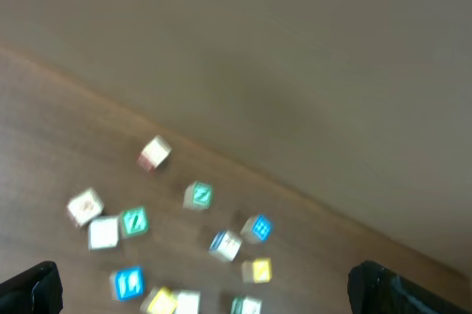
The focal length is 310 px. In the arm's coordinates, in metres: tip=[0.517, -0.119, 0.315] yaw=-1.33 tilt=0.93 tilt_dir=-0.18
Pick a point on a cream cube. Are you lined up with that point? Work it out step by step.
Cream cube: at (85, 205)
Where the gripper would land if it went straight down: (80, 281)
Error right in the picture ~ -0.010 m
Error up in the picture ~ 0.086 m
Picture right, in the arm's axes = (cos(yaw), sin(yaw)) = (cos(-1.33), sin(-1.33)) = (0.238, -0.971)
Picture up, in the arm's axes = (-sin(yaw), cos(yaw)) = (0.971, 0.238)
Move = error right * picture right + error up * picture up = -0.010 * (0.238, -0.971) + 0.086 * (0.971, 0.238) = (0.081, 0.030) m
Goal = tip + move = (0.517, -0.119) + (0.081, 0.030) = (0.598, -0.089) m
Length of the move = sqrt(0.081**2 + 0.030**2) = 0.086 m
Lined up (within 0.02 m)? 0.086 >= 0.02, so no
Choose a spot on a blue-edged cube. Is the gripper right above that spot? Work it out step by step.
Blue-edged cube: at (257, 230)
Where the gripper would land if it went straight down: (80, 281)
Error right in the picture ~ 0.242 m
Error up in the picture ~ 0.079 m
Picture right, in the arm's axes = (cos(yaw), sin(yaw)) = (cos(-1.33), sin(-1.33)) = (0.238, -0.971)
Picture up, in the arm's axes = (-sin(yaw), cos(yaw)) = (0.971, 0.238)
Move = error right * picture right + error up * picture up = 0.242 * (0.238, -0.971) + 0.079 * (0.971, 0.238) = (0.134, -0.216) m
Goal = tip + move = (0.517, -0.119) + (0.134, -0.216) = (0.651, -0.335) m
Length of the move = sqrt(0.134**2 + (-0.216)**2) = 0.254 m
Lined up (within 0.02 m)? 0.254 >= 0.02, so no
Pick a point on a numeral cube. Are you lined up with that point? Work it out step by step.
Numeral cube: at (128, 285)
Where the gripper would land if it went straight down: (80, 281)
Error right in the picture ~ 0.050 m
Error up in the picture ~ -0.003 m
Picture right, in the arm's axes = (cos(yaw), sin(yaw)) = (cos(-1.33), sin(-1.33)) = (0.238, -0.971)
Picture up, in the arm's axes = (-sin(yaw), cos(yaw)) = (0.971, 0.238)
Move = error right * picture right + error up * picture up = 0.050 * (0.238, -0.971) + (-0.003) * (0.971, 0.238) = (0.009, -0.049) m
Goal = tip + move = (0.517, -0.119) + (0.009, -0.049) = (0.526, -0.168) m
Length of the move = sqrt(0.009**2 + (-0.049)**2) = 0.050 m
Lined up (within 0.02 m)? 0.050 >= 0.02, so no
